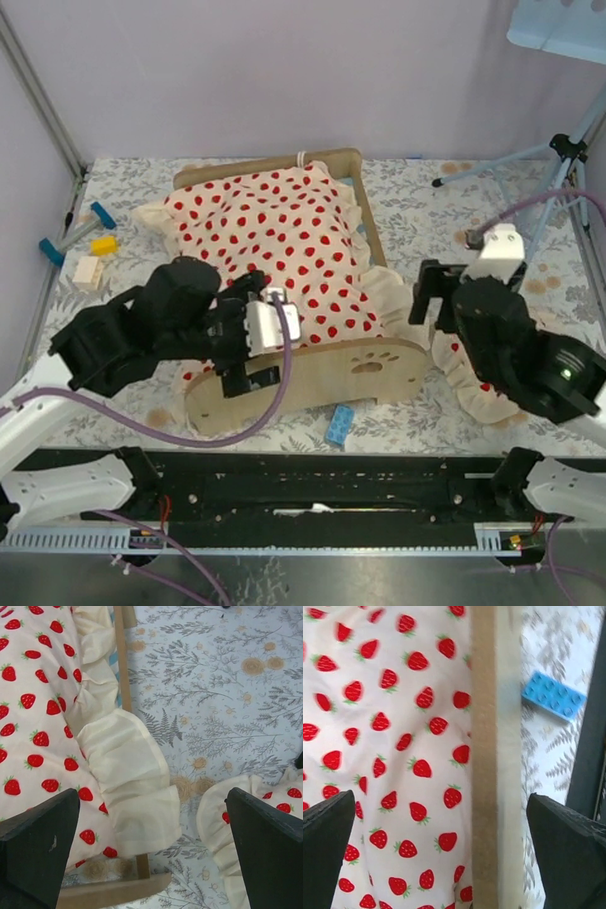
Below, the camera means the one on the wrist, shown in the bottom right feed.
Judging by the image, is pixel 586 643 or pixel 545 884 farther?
pixel 586 643

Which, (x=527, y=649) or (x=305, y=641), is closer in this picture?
(x=305, y=641)

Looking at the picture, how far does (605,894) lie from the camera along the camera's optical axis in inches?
3.11

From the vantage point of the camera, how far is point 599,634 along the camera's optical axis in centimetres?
37.6

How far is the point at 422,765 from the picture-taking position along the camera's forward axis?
0.875 feet

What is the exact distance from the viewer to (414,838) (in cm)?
26.9

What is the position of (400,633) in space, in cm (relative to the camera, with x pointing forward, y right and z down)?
(24.7, -4.3, -9.9)

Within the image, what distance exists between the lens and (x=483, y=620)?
145mm

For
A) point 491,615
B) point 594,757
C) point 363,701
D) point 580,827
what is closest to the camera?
point 580,827

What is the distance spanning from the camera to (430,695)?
248mm

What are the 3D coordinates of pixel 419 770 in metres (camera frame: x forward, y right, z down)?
(0.267, -0.031, 0.011)

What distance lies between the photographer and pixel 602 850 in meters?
0.082

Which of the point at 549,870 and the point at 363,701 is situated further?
the point at 363,701

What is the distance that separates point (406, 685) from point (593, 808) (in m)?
0.266

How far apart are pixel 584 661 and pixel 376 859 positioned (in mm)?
324

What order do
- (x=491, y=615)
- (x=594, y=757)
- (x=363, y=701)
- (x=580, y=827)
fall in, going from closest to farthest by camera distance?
1. (x=580, y=827)
2. (x=491, y=615)
3. (x=363, y=701)
4. (x=594, y=757)

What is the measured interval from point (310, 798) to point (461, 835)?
14.3 cm

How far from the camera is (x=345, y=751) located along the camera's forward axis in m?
0.263

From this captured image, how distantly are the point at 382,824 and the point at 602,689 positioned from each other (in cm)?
29.4

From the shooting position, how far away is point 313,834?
0.103 meters

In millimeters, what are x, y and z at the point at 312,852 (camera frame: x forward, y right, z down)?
(102, -48, 32)

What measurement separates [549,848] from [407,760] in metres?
0.167

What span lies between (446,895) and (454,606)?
0.781 ft
